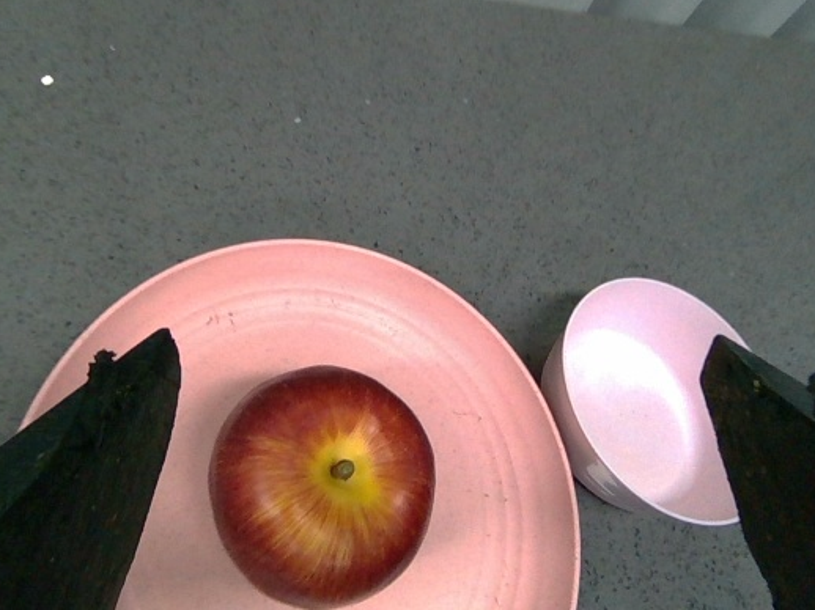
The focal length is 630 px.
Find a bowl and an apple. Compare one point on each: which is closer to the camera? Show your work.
Bowl: pixel (623, 365), depth ≈ 34.6 cm
Apple: pixel (323, 456), depth ≈ 20.1 cm
Compare the depths: 20.1 < 34.6
Closer to the camera: apple
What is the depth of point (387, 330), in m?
0.311
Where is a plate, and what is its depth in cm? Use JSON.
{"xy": [260, 310], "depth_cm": 29.7}
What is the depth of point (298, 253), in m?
0.298
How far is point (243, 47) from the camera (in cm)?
40.0
